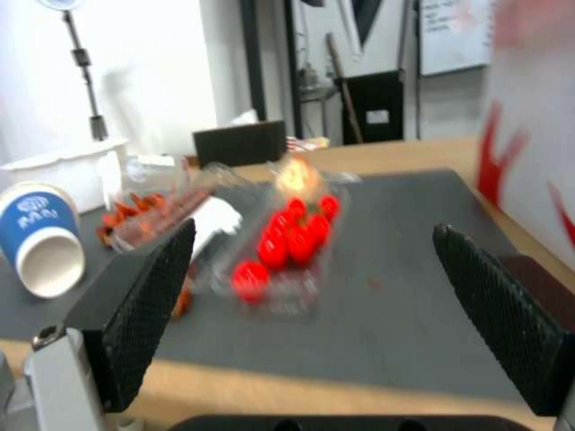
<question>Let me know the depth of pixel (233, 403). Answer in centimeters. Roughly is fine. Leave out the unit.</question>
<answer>19</answer>
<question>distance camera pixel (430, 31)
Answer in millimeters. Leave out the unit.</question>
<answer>2178</answer>
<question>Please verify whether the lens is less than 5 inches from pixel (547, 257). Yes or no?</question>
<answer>no</answer>
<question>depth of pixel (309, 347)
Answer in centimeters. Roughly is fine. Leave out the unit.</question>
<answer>22</answer>
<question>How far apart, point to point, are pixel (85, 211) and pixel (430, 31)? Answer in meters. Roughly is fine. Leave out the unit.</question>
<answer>2.42</answer>
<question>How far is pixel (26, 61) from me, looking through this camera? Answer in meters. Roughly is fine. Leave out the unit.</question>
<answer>1.00</answer>
